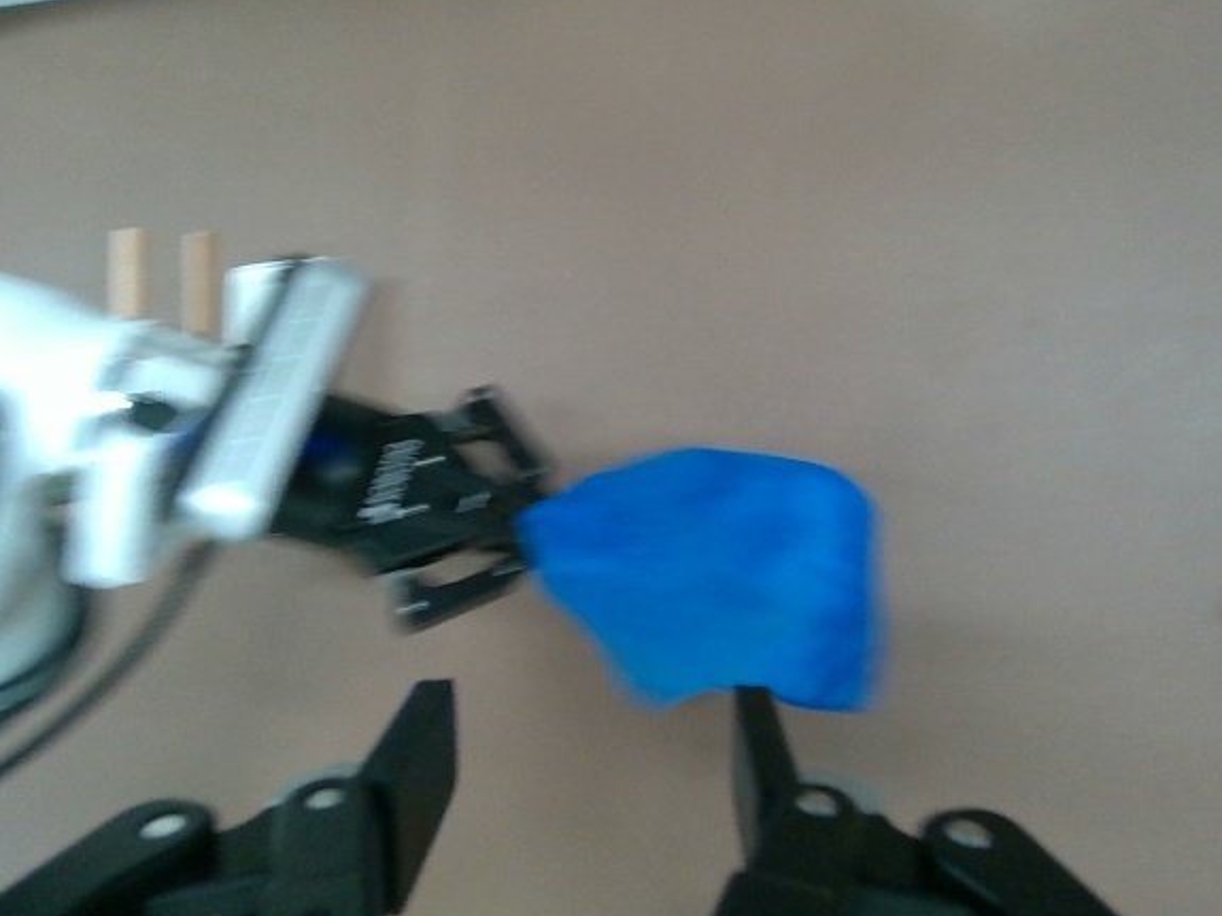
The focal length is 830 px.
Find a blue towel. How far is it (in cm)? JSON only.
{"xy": [719, 570], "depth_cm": 39.1}
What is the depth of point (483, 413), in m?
0.431
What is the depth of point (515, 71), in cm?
66.4
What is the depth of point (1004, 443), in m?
0.507
